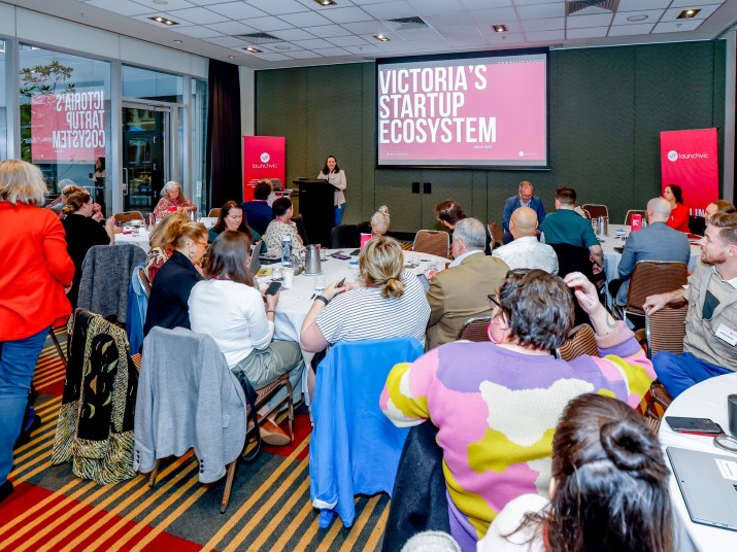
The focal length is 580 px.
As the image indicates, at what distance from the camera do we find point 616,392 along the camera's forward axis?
4.95 feet

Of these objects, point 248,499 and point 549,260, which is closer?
point 248,499

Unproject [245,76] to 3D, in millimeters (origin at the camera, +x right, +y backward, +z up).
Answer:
(-2573, -12205, 4183)

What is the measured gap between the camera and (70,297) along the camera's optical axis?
509 centimetres

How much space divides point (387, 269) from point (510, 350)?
116 centimetres

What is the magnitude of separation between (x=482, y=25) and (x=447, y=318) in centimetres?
626

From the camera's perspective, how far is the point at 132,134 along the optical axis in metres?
9.74

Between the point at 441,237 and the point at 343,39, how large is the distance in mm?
4613

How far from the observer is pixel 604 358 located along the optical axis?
5.29ft

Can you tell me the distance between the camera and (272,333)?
319 centimetres

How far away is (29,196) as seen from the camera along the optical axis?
2.72 m

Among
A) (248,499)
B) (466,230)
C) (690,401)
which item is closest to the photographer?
(690,401)

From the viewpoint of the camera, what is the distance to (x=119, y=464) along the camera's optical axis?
9.64ft

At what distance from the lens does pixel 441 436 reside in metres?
1.51

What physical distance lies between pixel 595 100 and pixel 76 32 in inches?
324

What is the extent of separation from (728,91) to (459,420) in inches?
394

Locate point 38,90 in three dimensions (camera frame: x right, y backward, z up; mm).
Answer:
(-4526, -7941, 2553)

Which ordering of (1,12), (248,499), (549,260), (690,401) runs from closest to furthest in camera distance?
(690,401) → (248,499) → (549,260) → (1,12)

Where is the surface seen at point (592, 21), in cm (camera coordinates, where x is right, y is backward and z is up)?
(299, -786, 341)

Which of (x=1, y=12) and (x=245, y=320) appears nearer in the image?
(x=245, y=320)

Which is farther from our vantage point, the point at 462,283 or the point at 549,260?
the point at 549,260

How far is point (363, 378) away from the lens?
7.98 feet

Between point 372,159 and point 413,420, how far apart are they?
10444 millimetres
